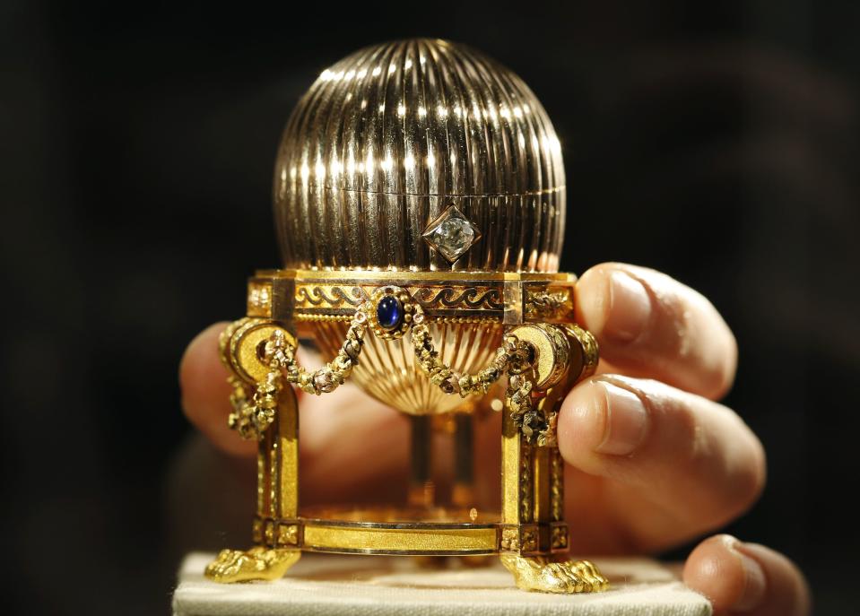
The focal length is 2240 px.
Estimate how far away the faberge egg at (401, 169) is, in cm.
31.4
